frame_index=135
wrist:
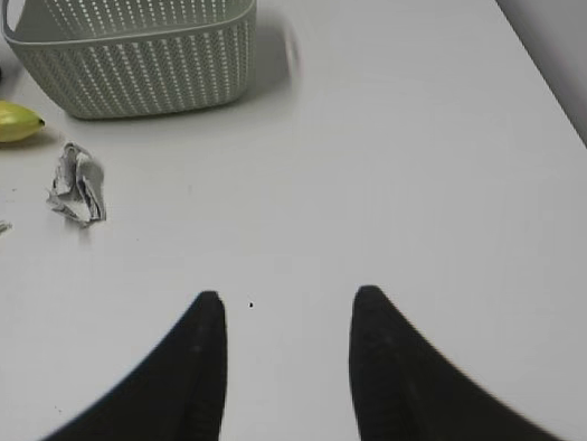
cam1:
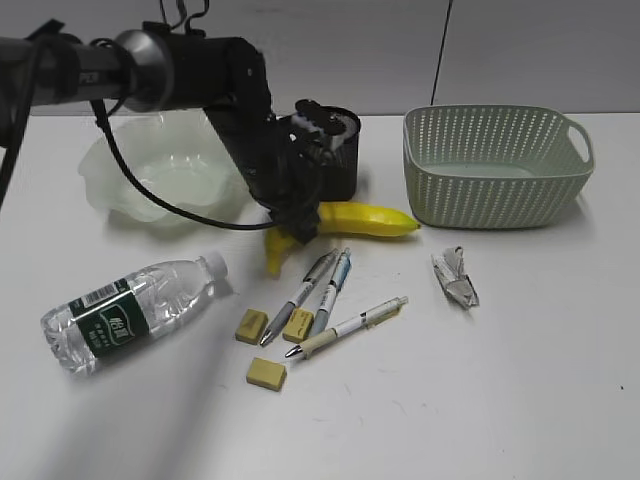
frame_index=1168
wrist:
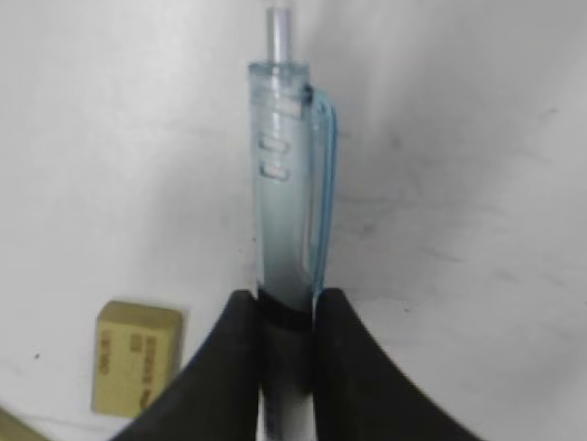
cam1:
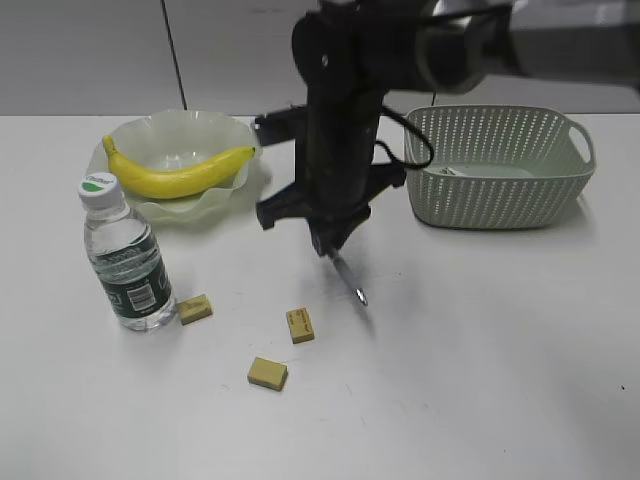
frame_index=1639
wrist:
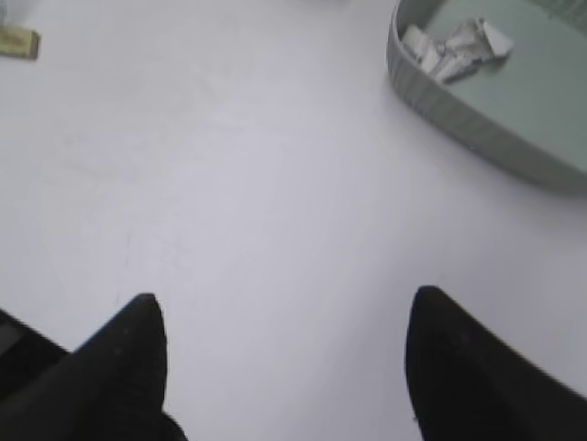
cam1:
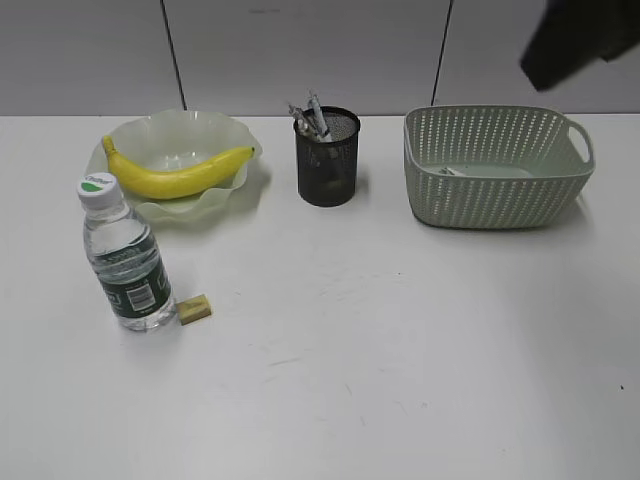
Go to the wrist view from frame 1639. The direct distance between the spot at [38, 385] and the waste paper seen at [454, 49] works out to 0.400 m.
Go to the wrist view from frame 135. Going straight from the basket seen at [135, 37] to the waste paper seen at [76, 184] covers 0.122 m.
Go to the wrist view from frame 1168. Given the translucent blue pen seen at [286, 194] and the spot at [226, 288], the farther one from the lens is the spot at [226, 288].
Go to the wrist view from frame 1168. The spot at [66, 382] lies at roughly 0.185 m from the camera.
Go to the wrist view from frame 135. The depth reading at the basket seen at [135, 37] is 0.415 m.
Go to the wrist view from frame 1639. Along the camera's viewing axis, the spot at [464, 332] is 0.097 m out.
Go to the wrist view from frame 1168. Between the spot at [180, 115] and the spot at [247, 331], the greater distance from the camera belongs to the spot at [180, 115].
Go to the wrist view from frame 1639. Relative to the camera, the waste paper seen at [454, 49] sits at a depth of 0.415 m.
